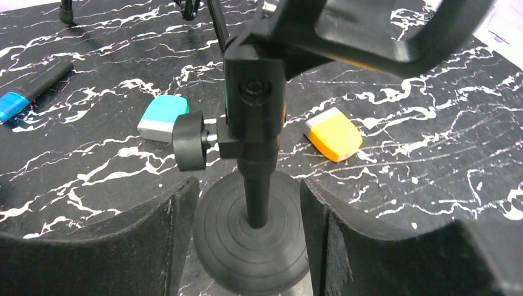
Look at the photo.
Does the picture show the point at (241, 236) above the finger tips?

no

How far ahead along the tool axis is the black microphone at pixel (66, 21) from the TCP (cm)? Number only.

33.0

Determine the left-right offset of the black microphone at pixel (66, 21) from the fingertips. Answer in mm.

left: 286

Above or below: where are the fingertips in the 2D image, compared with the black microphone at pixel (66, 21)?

below

